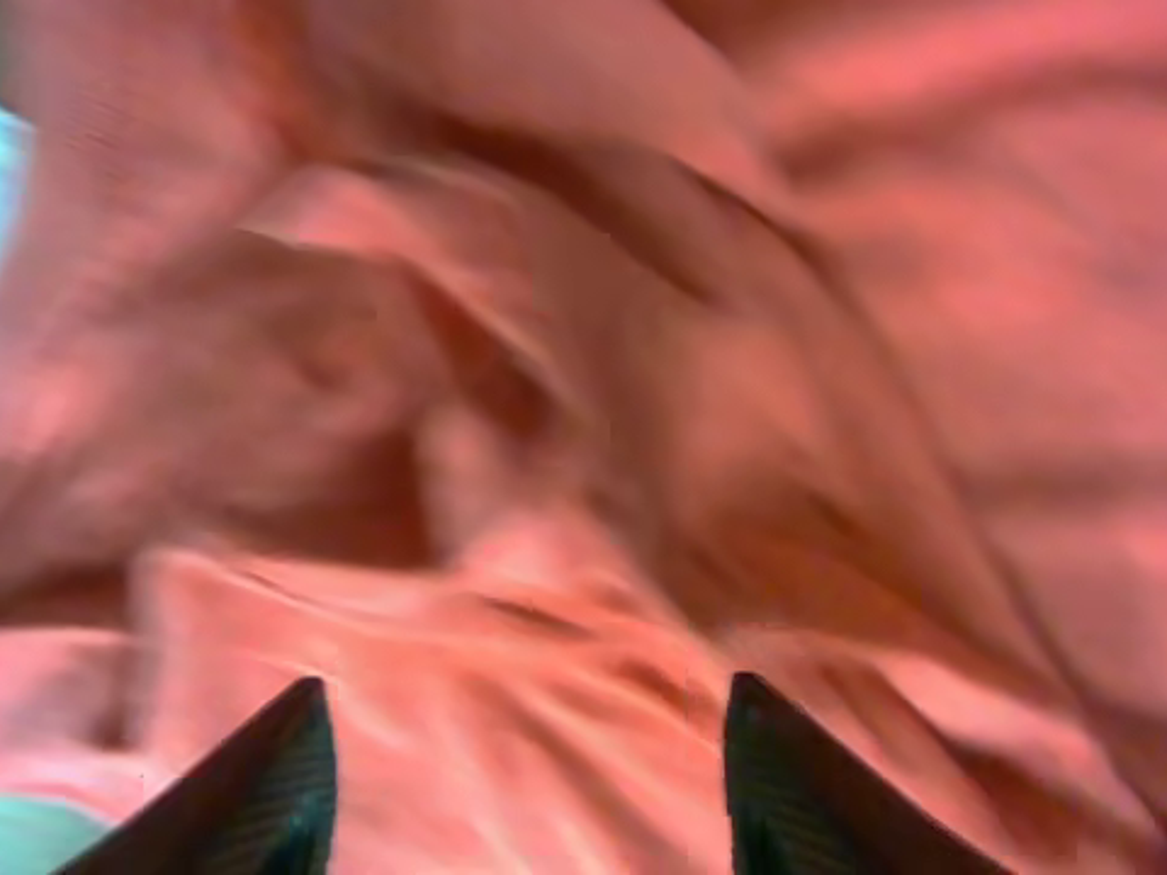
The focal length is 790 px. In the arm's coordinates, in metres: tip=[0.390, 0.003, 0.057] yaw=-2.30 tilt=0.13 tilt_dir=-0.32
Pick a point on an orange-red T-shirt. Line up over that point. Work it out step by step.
Orange-red T-shirt: pixel (776, 341)
Spot straight below the gripper: (546, 516)
Offset right in the picture ≈ 0.041 m
Offset up in the picture ≈ 0.032 m
Picture right, in the arm's axes = (cos(yaw), sin(yaw)) = (cos(-2.30), sin(-2.30)) = (-0.666, -0.746)
Picture up, in the arm's axes = (-sin(yaw), cos(yaw)) = (0.746, -0.666)
Move = offset right × picture right + offset up × picture up = 0.041 × (-0.666, -0.746) + 0.032 × (0.746, -0.666) = (-0.003, -0.052) m
Goal = tip + move = (0.390, 0.003) + (-0.003, -0.052) = (0.387, -0.049) m
Length of the move = √((-0.003)² + (-0.052)²) = 0.052 m
Lined up before the move (within 0.02 m)? 0.052 ≥ 0.02, so no
